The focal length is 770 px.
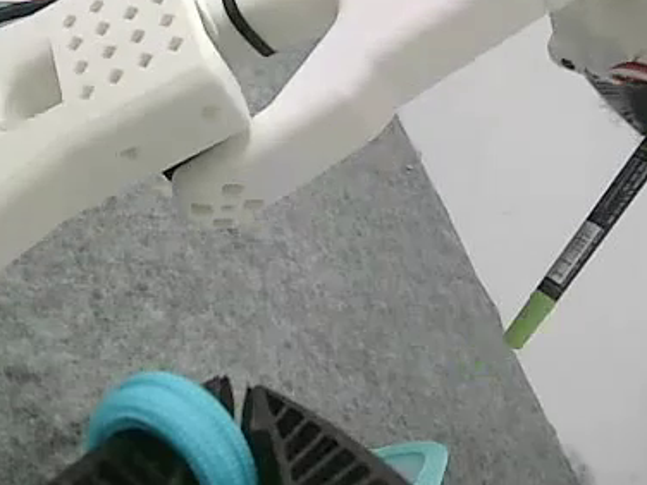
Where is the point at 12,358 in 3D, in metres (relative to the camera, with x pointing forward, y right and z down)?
(0.355, -0.143, 0.054)

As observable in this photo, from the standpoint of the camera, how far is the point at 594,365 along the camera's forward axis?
0.575m

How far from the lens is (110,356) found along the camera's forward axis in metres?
0.387

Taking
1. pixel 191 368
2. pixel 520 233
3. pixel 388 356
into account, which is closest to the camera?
pixel 191 368

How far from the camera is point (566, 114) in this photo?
0.614 meters

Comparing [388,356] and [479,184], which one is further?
[479,184]

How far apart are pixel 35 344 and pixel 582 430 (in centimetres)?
40.0

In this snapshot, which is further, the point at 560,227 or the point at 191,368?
the point at 560,227

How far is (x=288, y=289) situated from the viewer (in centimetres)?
49.9

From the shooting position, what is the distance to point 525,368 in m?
0.613

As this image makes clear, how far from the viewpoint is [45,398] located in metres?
0.353

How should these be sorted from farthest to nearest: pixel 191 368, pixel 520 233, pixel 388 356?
pixel 520 233
pixel 388 356
pixel 191 368

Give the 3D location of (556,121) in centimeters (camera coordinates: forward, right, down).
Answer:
(61.9, 18.3, -9.5)

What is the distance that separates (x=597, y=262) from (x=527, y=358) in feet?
0.307

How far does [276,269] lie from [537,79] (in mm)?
286

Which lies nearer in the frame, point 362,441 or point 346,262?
point 362,441

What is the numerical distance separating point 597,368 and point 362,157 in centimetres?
24.7

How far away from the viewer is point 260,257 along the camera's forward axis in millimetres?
500

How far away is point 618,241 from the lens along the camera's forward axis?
0.572 meters

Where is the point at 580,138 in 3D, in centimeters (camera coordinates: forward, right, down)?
(60.3, 19.7, -8.0)

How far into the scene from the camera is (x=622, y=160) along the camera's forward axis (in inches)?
22.72

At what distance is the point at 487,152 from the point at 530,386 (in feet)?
0.649

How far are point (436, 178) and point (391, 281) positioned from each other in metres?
0.162
